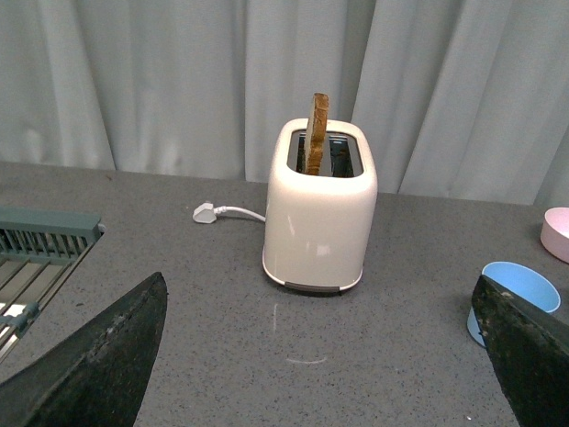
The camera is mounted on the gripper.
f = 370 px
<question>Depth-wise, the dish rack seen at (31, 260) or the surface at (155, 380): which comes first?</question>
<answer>The surface at (155, 380).</answer>
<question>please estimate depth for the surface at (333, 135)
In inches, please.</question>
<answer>20.5 inches.</answer>
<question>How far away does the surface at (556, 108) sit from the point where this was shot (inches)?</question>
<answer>24.4 inches.</answer>
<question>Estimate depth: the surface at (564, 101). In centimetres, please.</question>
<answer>61.3 centimetres.</answer>
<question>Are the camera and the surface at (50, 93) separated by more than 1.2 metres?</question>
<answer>No.</answer>
